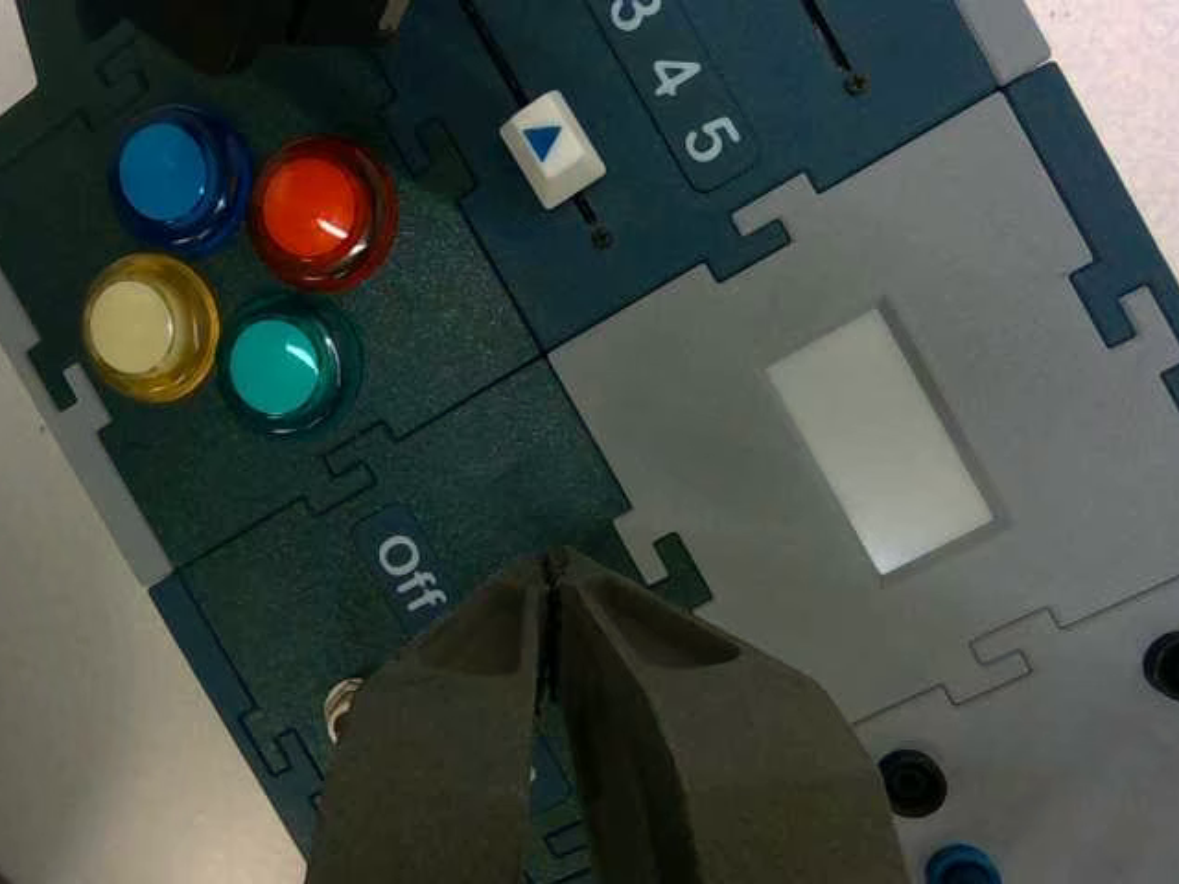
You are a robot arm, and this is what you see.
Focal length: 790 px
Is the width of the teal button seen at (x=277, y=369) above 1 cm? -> yes
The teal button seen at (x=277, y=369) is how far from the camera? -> 16.4 cm
